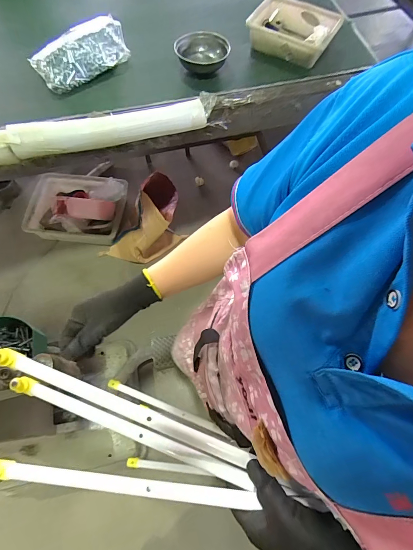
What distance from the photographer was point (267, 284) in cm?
24.3

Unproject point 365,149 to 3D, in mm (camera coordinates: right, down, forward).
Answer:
(108, -85, 210)

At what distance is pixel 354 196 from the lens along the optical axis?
208mm

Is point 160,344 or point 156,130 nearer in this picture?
point 156,130

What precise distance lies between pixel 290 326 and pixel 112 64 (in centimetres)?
103.2

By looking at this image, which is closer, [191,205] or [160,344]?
[160,344]

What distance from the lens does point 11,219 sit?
1639 mm

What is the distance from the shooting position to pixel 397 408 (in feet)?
0.61

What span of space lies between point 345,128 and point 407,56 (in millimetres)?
56

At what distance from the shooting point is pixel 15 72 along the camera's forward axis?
90.6cm

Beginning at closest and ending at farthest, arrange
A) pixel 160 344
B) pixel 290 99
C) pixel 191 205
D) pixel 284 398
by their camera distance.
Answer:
pixel 284 398 → pixel 290 99 → pixel 160 344 → pixel 191 205

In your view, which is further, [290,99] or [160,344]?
[160,344]

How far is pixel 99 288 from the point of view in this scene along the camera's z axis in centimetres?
177.4

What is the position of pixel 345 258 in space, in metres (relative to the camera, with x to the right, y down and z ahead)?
(0.093, -0.011, 0.206)

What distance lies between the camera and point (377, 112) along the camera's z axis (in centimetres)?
20.8

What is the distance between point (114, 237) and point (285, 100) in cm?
111.0

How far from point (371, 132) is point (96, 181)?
1.83 metres

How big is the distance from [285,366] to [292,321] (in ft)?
0.11

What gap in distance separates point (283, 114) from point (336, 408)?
89.7cm

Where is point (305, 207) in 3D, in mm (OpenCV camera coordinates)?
(74, -51, 232)

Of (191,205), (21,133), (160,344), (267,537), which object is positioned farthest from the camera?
(191,205)

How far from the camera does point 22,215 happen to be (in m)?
1.68

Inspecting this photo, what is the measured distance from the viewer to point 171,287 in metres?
0.45
